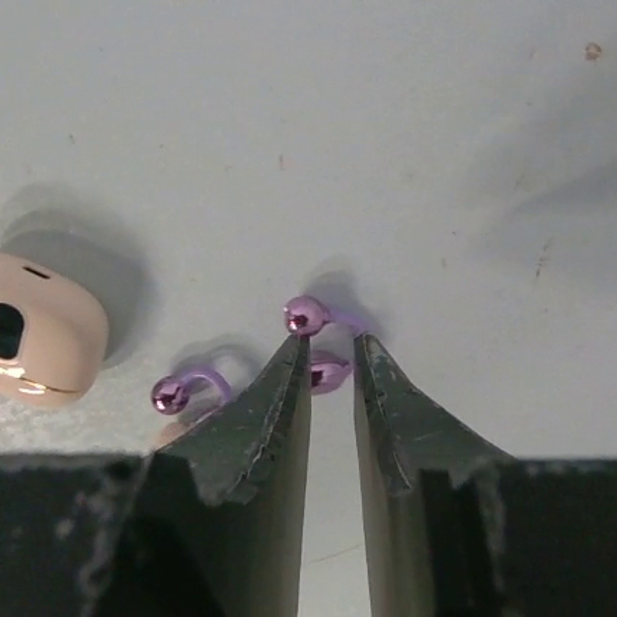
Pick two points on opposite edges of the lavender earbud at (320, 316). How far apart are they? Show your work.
True size ≈ 2.2 cm
Edge pixels: (284, 316), (355, 316)
Size in pixels = 355 - 284 = 71 px
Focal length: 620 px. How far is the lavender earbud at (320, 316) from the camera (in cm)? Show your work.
Depth = focal length * true size / size in pixels = 620 * 2.2 / 71 = 19.2 cm
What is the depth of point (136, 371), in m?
0.213
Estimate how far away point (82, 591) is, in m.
0.030
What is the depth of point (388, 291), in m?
0.188
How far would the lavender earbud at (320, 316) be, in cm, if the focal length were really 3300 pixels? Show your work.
Depth = focal length * true size / size in pixels = 3300 * 2.2 / 71 = 102.3 cm
